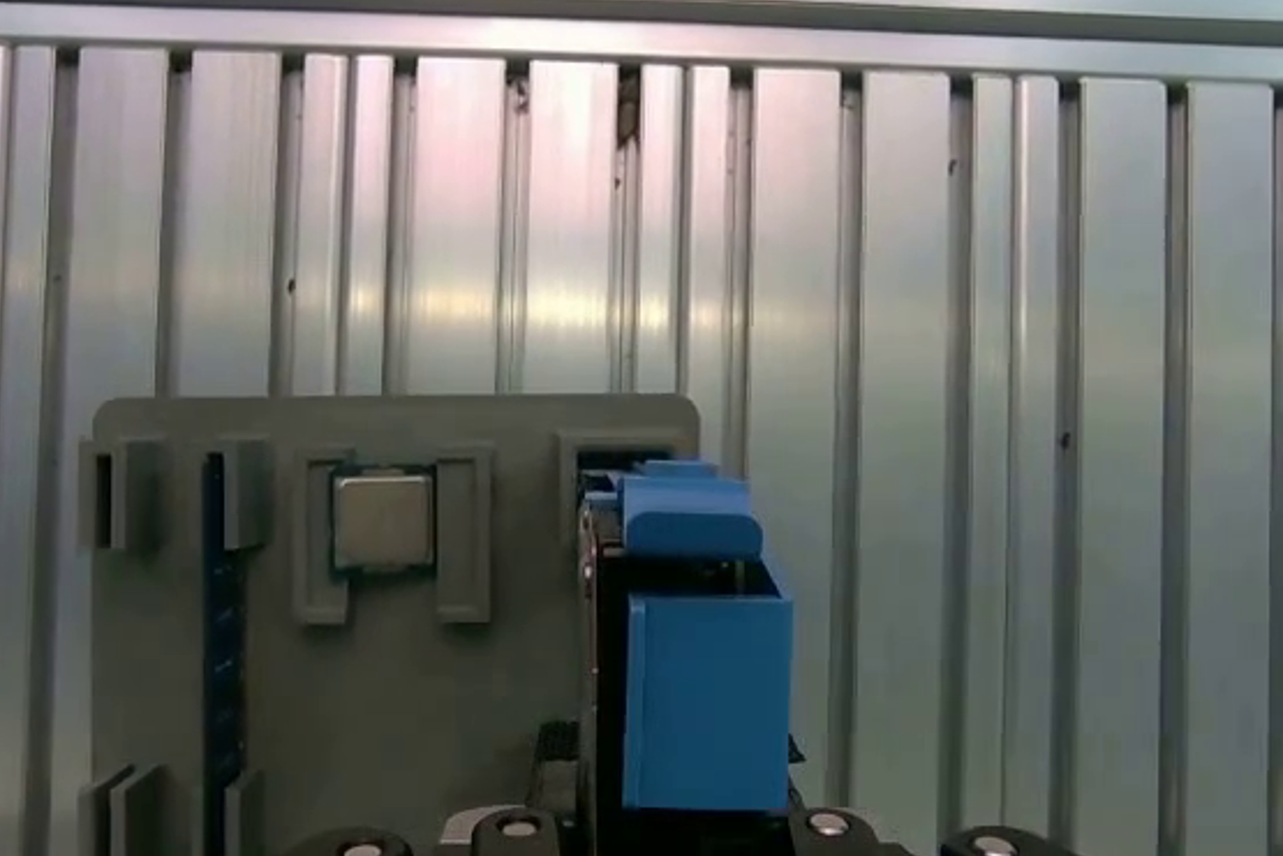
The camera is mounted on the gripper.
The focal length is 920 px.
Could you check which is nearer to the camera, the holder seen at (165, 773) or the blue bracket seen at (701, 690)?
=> I'd say the blue bracket.
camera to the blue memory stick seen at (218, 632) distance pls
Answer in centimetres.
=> The blue memory stick seen at (218, 632) sits about 29.3 centimetres away.
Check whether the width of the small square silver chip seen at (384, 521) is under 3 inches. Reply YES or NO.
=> YES
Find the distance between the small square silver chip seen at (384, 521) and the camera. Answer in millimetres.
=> Close to 303 millimetres.
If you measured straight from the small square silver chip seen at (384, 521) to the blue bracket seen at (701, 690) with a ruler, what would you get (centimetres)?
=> 20.7 centimetres or so.
